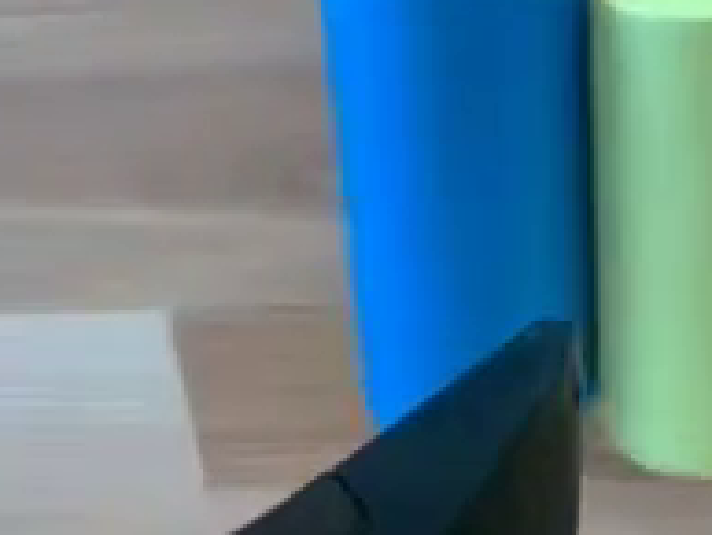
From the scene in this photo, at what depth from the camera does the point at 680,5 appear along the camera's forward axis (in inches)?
5.04

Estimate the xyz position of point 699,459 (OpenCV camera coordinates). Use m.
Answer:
(0.042, 0.024, 0.147)

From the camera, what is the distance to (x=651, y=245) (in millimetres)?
138

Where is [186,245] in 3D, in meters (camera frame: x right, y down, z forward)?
(-0.023, -0.004, 0.186)

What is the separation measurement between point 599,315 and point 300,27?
5.6 cm

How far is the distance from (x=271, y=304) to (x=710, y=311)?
0.07m

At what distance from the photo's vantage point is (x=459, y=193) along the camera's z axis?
13.9cm

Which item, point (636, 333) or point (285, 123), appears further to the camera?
point (285, 123)

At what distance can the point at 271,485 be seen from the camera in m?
0.20

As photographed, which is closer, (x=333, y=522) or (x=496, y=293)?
(x=333, y=522)

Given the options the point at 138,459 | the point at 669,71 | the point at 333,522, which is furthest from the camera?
the point at 138,459

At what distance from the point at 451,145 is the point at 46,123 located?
69 millimetres

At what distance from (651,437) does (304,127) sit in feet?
0.21

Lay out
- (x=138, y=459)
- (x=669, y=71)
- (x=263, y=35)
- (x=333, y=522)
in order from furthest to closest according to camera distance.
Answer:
(x=138, y=459), (x=263, y=35), (x=669, y=71), (x=333, y=522)

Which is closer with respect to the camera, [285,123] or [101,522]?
[285,123]

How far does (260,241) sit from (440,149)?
0.05 metres

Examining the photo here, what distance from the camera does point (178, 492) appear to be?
207 mm

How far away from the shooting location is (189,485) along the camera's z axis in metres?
0.21

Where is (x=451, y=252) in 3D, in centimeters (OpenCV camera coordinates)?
(1.1, -0.2, 14.2)

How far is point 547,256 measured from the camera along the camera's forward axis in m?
0.14

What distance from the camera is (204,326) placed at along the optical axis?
0.629 feet

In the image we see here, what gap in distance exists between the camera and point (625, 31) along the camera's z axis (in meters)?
0.13
